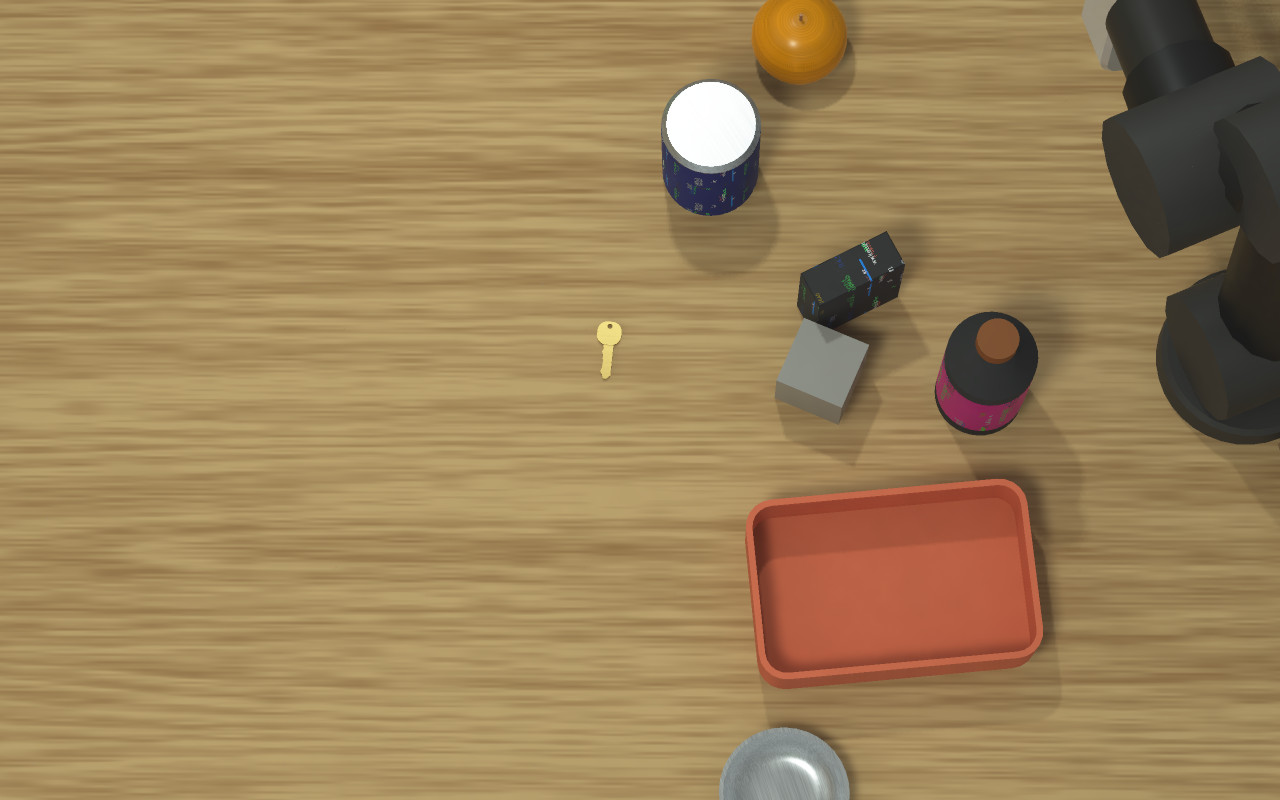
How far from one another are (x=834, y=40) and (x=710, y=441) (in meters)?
0.32

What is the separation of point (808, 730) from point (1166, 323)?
40.7 cm

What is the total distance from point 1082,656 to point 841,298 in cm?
32.0

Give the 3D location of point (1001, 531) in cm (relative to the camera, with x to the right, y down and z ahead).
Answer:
(27.0, 9.8, 225.4)

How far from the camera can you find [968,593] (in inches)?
88.30

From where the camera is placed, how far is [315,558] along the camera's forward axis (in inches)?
89.03

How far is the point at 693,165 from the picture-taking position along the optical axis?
2219 mm

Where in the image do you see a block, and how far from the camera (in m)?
(821,371), 2.236 m

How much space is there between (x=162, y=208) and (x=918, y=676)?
0.68 meters

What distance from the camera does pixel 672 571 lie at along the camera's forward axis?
2.25 meters

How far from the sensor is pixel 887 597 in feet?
7.36

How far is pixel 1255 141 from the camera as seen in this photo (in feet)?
6.17

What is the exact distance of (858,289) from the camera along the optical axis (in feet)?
7.29

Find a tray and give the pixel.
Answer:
[892,583]

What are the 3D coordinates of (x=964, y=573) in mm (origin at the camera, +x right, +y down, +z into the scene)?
(242, 129, 2247)

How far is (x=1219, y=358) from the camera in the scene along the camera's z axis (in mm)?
2146
